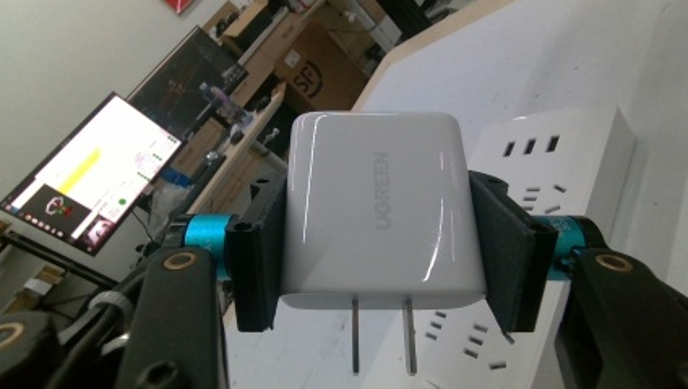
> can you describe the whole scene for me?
a gripper with black jaws is holding a white ugreen charger with its two prongs pointing down, above a white power strip on a white surface. in the background there are monitors, one with a bright screen, along with a desk and some cardboard boxes.
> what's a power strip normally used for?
it's used to plug several electrical devices into one power source.
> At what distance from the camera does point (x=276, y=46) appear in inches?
about 106.8 inches
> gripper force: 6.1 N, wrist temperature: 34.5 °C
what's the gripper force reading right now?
the gripper force is reading 6.1 N.
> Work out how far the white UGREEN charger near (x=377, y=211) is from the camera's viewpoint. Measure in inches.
about 3.8 inches
